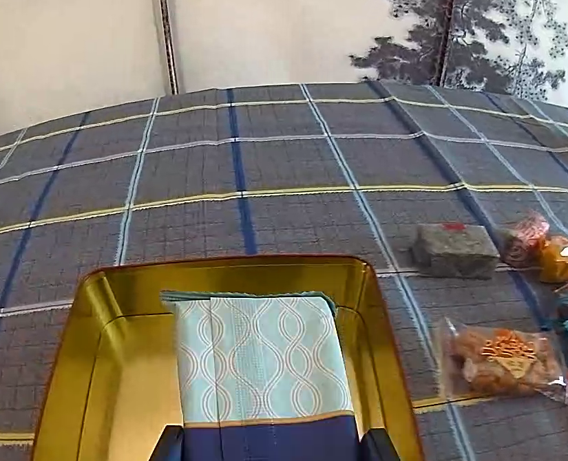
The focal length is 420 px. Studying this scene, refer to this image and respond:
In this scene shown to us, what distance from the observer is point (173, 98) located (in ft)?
1.906

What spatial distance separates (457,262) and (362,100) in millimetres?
337

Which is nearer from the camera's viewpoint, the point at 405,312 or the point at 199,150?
the point at 405,312

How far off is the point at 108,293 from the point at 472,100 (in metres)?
0.606

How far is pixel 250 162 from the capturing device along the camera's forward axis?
0.427 m

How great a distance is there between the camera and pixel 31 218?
37.1 centimetres

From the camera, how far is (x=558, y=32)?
2.409 ft

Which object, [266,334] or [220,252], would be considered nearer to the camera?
[266,334]

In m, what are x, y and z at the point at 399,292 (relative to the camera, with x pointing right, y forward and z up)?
(0.083, 0.293, -0.042)

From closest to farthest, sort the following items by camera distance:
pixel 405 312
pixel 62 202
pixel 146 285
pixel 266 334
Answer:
pixel 266 334 → pixel 146 285 → pixel 405 312 → pixel 62 202

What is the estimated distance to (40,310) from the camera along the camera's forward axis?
0.280 meters

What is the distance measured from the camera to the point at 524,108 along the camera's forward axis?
2.035 feet

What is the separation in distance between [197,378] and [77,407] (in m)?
0.145

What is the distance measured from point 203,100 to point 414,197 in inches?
12.85

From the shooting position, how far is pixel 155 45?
0.671m

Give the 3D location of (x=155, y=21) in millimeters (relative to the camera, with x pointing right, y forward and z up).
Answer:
(-210, 642, 369)

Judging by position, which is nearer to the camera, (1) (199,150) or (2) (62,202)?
(2) (62,202)

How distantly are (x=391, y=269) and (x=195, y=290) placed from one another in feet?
0.478

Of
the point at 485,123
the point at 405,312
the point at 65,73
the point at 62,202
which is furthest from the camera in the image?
the point at 65,73

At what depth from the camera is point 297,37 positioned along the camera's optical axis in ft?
2.312

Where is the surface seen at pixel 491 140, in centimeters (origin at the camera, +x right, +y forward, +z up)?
(26.8, 50.3, 13.1)

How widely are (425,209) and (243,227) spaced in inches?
6.44

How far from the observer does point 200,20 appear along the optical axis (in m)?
0.658
